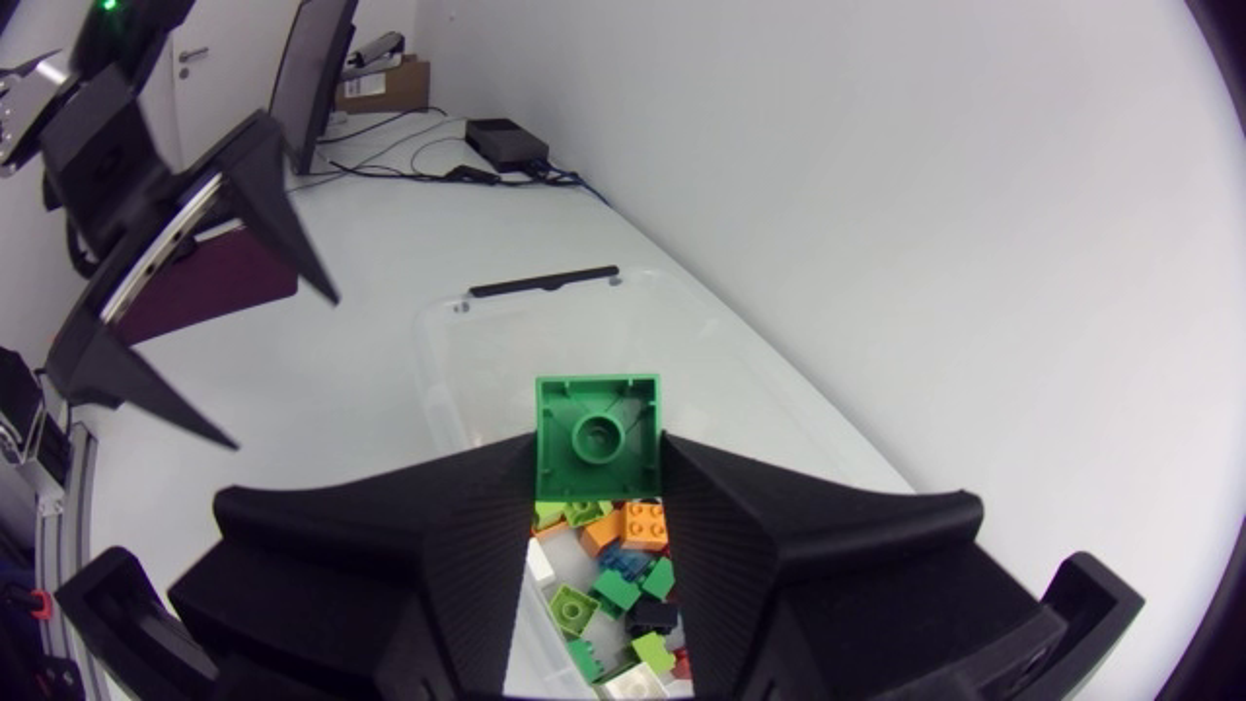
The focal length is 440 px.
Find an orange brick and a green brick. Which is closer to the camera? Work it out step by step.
Orange brick: at (604, 532), depth ~ 30.8 cm
Green brick: at (598, 411), depth ~ 11.1 cm
Depths: 11.1 < 30.8
Closer to the camera: green brick
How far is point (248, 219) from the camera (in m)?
0.135
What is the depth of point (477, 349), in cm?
28.5
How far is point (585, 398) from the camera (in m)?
0.112
